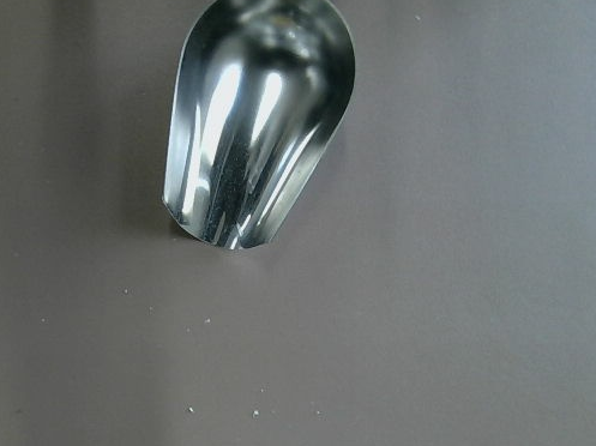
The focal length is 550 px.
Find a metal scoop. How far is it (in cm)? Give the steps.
Location: (265, 78)
Edges: (174, 101), (333, 131)
Span in pixels = √((333 - 174)² + (131 - 101)²) = 162 px
Physical span ≈ 9.1 cm
Distance from the camera = focal length · physical span / span in pixels = 550 · 9.1 / 162 = 30.9 cm
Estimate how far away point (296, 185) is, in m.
0.321
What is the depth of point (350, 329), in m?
0.337
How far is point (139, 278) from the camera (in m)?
0.341
